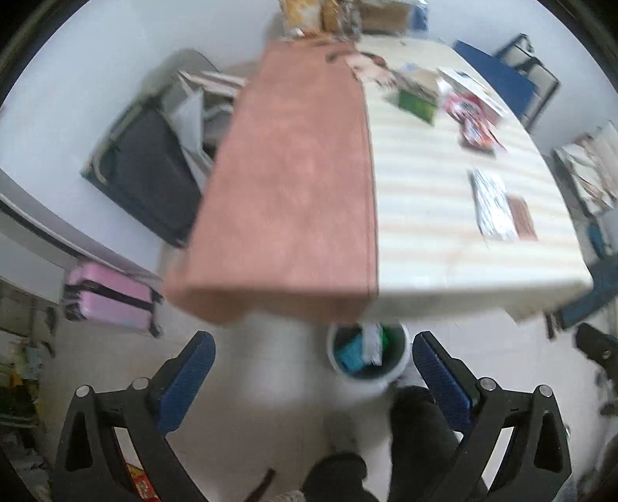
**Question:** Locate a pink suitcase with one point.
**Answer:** 111,298

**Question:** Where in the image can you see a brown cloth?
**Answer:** 291,184

